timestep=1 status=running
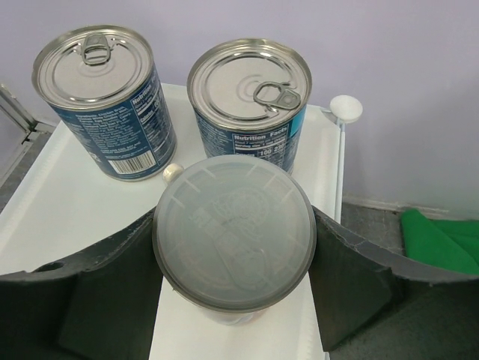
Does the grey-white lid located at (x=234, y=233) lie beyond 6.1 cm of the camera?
Yes
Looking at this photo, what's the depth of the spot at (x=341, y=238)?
Approximately 10 cm
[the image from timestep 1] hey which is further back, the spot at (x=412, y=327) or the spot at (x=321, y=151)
The spot at (x=321, y=151)
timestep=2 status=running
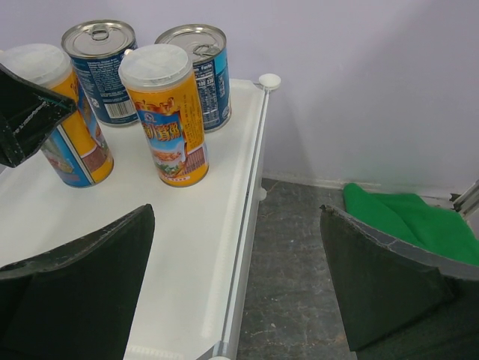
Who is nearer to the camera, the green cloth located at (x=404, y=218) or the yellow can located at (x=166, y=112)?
The yellow can
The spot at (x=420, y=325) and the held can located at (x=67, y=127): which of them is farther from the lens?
The held can located at (x=67, y=127)
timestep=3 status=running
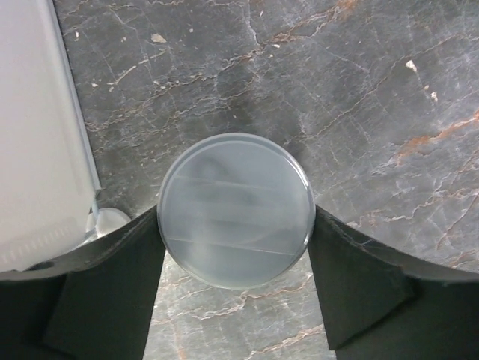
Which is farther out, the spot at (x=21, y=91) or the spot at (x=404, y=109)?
The spot at (x=404, y=109)
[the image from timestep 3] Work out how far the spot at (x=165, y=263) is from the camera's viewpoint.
Approximately 20 cm
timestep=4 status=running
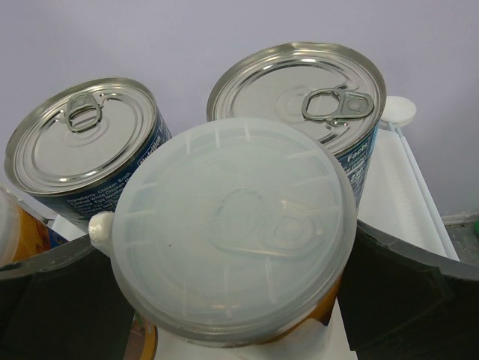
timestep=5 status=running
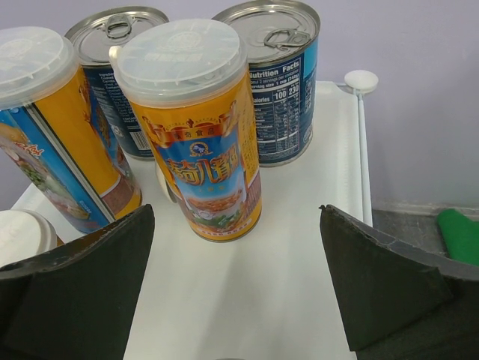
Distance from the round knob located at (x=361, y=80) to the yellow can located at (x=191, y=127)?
Approximately 25 cm
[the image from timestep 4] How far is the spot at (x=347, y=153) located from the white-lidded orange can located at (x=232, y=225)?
Approximately 7 cm
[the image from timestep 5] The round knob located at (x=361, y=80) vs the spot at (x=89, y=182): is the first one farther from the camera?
Yes
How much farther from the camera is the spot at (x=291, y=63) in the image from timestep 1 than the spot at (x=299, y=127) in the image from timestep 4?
7 cm
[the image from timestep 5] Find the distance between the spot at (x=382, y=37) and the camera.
Approximately 35 cm
